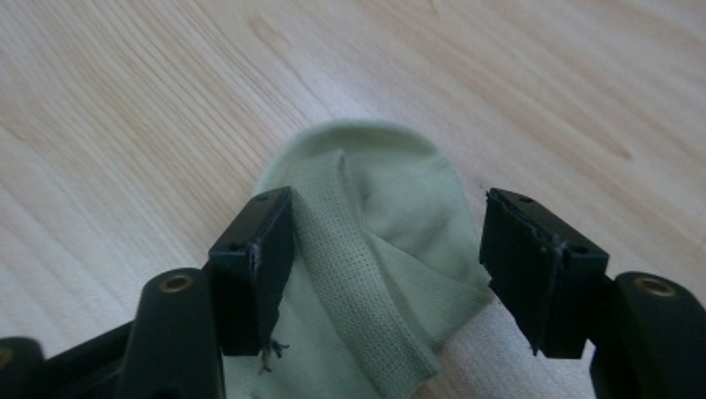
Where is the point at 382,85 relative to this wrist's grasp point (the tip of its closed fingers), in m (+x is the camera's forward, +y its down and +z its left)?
(0.025, -0.052, -0.003)

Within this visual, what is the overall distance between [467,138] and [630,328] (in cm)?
8.7

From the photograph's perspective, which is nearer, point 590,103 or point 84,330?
point 84,330

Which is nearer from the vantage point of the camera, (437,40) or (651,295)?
(651,295)

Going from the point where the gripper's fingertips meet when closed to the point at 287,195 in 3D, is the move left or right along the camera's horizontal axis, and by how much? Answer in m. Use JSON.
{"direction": "left", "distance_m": 0.026}

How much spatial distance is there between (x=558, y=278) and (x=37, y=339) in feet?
0.458

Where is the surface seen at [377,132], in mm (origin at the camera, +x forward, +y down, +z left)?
(108, -20, -8)

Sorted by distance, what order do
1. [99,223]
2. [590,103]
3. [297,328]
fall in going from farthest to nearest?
[590,103] → [99,223] → [297,328]

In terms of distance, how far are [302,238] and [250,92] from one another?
0.069m

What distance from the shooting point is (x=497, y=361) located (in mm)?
107

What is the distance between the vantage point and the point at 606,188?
5.00 inches

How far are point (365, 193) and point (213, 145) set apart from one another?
0.061m

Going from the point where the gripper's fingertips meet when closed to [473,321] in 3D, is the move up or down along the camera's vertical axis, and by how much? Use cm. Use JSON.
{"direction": "down", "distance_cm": 2.7}

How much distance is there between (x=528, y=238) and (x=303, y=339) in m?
0.057

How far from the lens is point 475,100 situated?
13.7cm

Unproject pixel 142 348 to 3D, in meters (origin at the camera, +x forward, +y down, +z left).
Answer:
(0.052, 0.021, 0.030)

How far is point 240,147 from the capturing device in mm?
128

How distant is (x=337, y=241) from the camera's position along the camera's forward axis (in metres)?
0.091

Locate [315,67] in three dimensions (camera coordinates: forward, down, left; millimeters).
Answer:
(140, -52, 14)

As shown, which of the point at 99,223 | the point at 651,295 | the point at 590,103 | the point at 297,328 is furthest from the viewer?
the point at 590,103

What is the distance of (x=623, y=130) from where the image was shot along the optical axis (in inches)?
5.32

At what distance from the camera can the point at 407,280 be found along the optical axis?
0.092 m

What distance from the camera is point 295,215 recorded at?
97 millimetres

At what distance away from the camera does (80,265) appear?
0.113 metres

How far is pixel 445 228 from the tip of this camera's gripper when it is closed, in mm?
21

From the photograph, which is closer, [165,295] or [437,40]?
[165,295]

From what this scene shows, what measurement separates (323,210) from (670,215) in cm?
12.2
